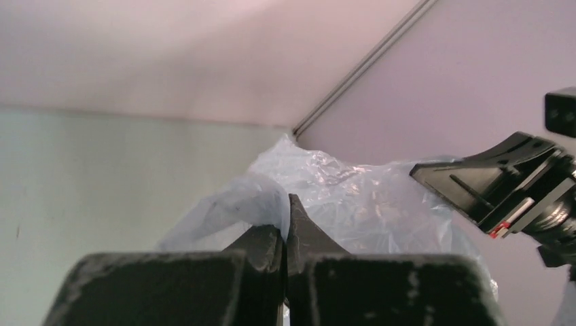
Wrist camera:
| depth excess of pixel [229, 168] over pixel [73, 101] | 24.5 cm |
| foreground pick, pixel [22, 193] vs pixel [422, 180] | pixel [422, 180] |
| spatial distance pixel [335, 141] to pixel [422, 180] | 76.5 cm |
